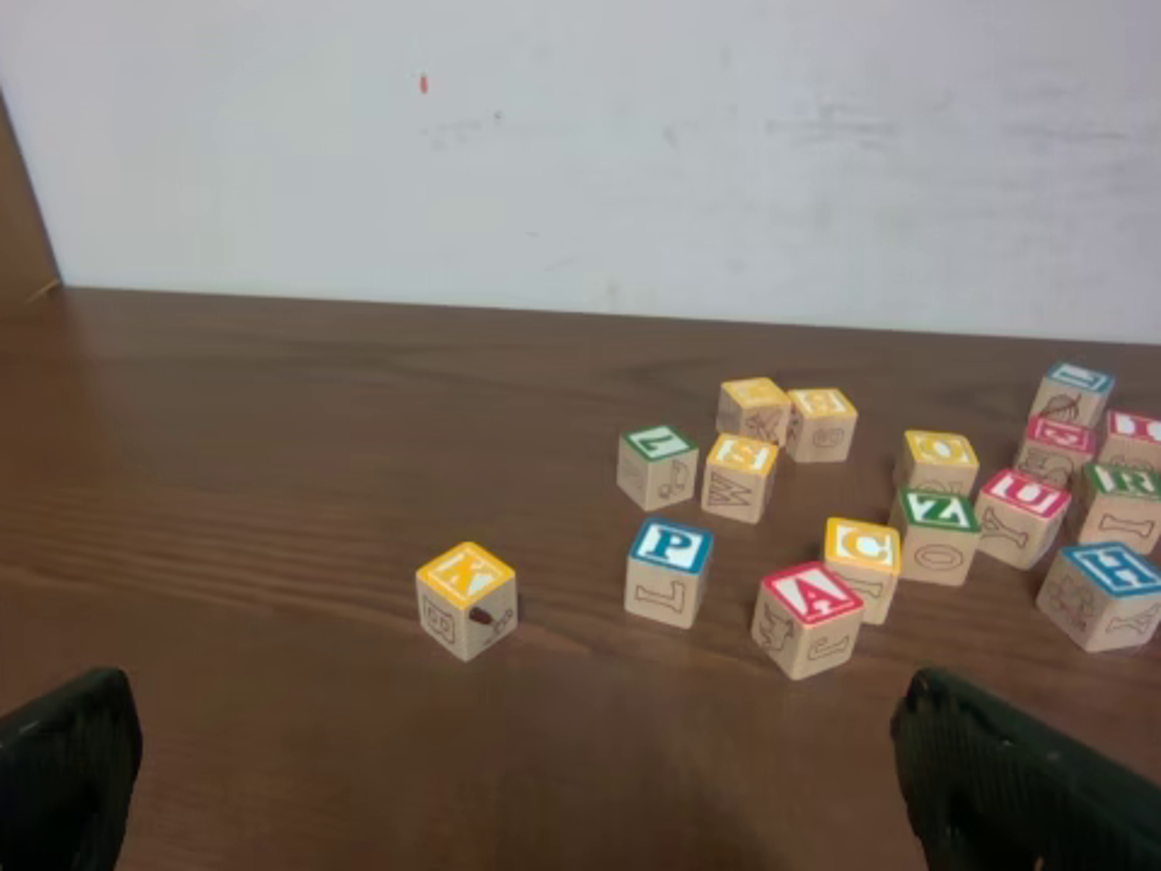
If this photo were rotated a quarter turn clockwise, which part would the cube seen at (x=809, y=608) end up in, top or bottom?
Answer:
bottom
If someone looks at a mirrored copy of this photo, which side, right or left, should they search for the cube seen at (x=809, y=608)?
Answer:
left
